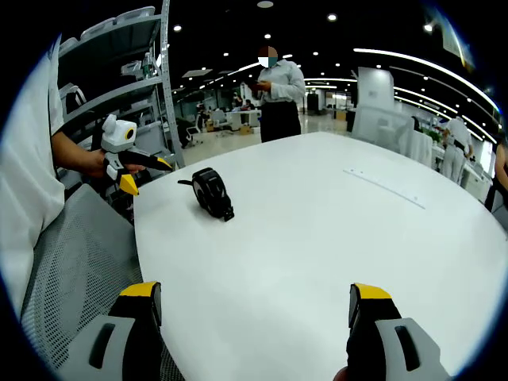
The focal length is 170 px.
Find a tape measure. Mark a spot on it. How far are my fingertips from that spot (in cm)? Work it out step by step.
Where the fingertips would meet: pixel (261, 278), depth ≈ 12.5 cm
Tape measure: pixel (209, 190), depth ≈ 31.3 cm
Ahead = object depth - fingertip depth = 31.3 - 12.5 = 18.8 cm
Right of the fingertips ≈ -9.3 cm
Down from the fingertips ≈ -8.2 cm
Distance = sqrt(ahead^2 + right^2 + down^2) = sqrt(18.8^2 + (-9.3)^2 + (-8.2)^2) = 22.5 cm
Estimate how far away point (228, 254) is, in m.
0.246
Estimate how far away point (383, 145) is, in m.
0.821
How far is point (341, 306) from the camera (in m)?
0.153
